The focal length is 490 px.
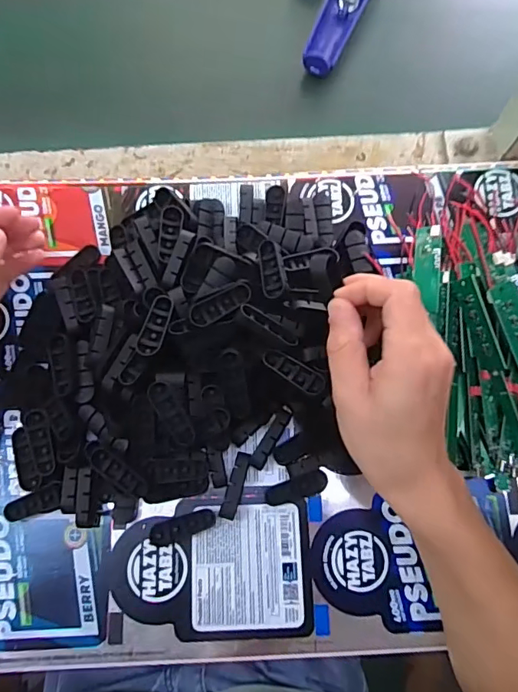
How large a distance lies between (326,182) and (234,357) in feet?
0.61

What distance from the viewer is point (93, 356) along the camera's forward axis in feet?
1.19

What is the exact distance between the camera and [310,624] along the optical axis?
348 millimetres

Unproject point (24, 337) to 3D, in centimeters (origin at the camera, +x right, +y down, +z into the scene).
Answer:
(-18.8, -0.7, 39.8)

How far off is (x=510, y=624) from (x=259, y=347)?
0.743 feet

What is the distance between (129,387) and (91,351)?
0.144 ft

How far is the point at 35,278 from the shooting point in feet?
1.36

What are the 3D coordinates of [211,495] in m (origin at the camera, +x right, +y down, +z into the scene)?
(-0.035, 0.112, 0.370)

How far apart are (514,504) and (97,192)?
0.42m

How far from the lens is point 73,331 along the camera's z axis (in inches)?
15.01

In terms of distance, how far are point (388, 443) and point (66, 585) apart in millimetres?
254

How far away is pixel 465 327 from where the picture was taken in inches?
14.06

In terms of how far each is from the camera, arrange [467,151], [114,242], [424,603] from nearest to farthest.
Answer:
1. [424,603]
2. [114,242]
3. [467,151]

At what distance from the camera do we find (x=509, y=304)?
35.3 cm

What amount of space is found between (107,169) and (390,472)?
1.165ft

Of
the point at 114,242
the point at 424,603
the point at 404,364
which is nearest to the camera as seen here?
the point at 404,364

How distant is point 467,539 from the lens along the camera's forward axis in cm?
28.7

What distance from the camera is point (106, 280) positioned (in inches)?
15.69

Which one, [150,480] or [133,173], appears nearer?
[150,480]

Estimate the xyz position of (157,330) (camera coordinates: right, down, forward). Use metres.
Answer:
(-0.072, -0.011, 0.353)

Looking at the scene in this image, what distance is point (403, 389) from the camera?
269 millimetres

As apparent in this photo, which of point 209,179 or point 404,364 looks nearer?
point 404,364
